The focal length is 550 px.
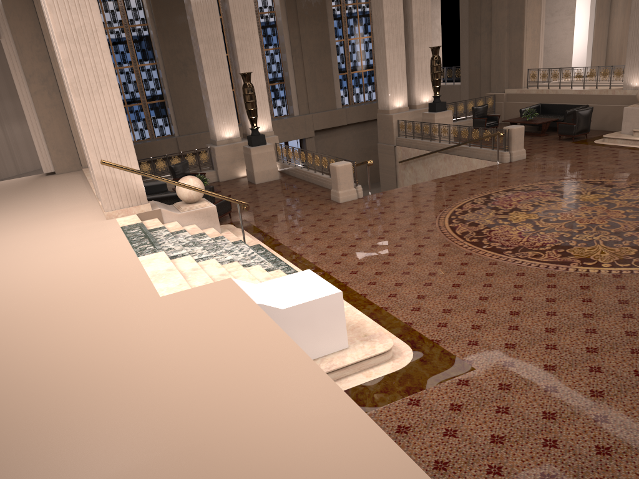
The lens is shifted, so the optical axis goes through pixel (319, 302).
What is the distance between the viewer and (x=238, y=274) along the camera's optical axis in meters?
7.09

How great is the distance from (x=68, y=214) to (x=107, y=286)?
14.5ft

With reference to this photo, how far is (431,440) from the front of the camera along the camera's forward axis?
4613 mm

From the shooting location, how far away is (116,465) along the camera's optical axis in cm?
328

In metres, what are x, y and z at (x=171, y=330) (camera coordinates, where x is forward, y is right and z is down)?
(4.89, -1.32, 0.25)

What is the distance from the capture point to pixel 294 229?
35.0 ft

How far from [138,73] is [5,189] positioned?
986 cm

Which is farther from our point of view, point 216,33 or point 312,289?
point 216,33

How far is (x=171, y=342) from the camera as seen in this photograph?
4.69m

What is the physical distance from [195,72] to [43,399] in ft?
64.6

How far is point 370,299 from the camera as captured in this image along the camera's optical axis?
7309 millimetres

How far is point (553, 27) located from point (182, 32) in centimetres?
1546

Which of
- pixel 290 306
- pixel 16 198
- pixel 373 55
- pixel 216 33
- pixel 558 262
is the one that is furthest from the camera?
pixel 373 55

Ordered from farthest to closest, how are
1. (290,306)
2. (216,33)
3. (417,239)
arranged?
(216,33) → (417,239) → (290,306)

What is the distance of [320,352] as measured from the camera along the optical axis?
5.77 m

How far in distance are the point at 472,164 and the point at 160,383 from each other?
12.7m

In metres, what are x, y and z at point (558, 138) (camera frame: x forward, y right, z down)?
(15.71, 6.84, -4.68)

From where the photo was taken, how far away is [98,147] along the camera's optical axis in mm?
8627

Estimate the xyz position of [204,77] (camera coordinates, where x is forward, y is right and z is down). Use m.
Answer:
(15.06, -3.15, -6.18)

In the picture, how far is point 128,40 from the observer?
20.3 m

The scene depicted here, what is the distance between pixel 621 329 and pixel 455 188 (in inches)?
266

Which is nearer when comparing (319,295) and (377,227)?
(319,295)

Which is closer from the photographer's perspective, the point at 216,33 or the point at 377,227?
the point at 377,227
